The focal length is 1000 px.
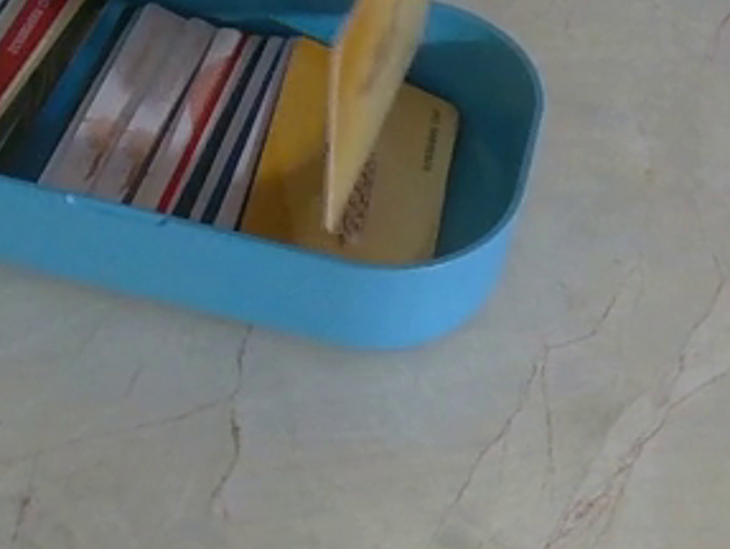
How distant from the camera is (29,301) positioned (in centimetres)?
28.2

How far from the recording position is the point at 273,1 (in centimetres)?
31.0

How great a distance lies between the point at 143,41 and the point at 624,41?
0.170 metres

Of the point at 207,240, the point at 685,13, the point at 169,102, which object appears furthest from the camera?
the point at 685,13

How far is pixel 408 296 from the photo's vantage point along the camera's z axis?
9.76 inches

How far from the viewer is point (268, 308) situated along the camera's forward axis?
0.264m

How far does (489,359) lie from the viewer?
27.8 centimetres

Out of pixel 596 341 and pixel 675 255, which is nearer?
pixel 596 341

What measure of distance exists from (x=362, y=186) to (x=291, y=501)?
0.311 feet

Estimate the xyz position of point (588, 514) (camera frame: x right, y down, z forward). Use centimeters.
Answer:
(5.8, 6.2, 25.1)

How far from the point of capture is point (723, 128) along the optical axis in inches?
13.39

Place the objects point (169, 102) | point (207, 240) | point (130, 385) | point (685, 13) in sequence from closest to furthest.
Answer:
point (207, 240)
point (130, 385)
point (169, 102)
point (685, 13)

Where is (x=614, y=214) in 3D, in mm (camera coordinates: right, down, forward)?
(79, -19, 313)

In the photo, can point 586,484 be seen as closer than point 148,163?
Yes

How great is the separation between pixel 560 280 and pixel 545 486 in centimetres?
6.8

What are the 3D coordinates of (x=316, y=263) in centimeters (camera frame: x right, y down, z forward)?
(-1.1, -0.2, 24.1)

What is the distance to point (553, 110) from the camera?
0.341 metres

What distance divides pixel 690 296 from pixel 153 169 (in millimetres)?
160

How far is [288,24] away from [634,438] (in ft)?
0.530

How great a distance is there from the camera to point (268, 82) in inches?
11.71

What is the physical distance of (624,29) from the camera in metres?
0.368

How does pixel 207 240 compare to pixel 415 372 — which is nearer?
pixel 207 240

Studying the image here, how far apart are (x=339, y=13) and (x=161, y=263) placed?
0.101 m
